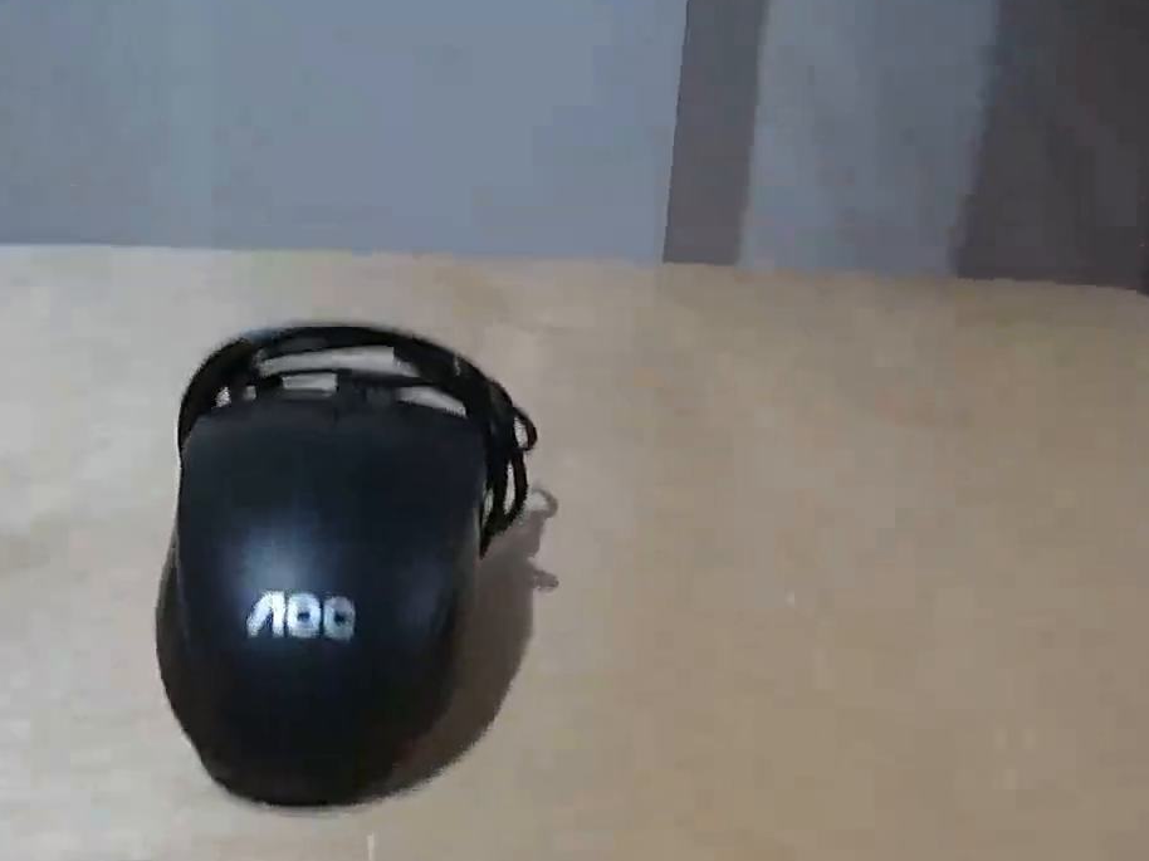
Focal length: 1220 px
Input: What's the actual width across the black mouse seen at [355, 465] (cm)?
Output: 5.2
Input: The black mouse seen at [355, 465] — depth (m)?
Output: 0.219
